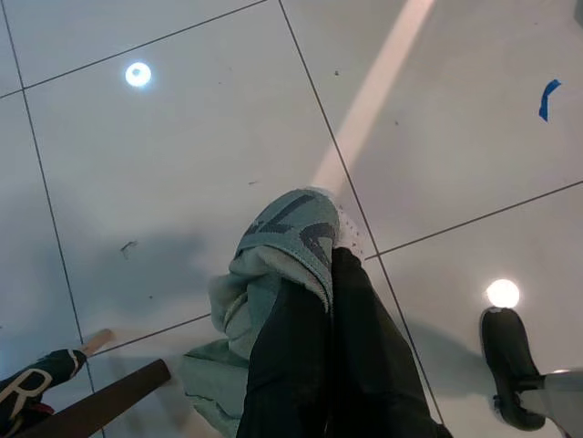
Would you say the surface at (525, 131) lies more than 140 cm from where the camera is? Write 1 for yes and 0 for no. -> 0
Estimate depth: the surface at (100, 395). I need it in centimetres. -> About 47.1 cm from the camera.
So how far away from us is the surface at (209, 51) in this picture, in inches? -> That's 29.5 in.
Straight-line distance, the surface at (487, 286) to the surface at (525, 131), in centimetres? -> It comes to 29.9 cm.
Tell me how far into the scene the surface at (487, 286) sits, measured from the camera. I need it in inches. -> It's about 25.7 in away.
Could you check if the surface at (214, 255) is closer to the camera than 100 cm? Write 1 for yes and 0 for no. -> 1
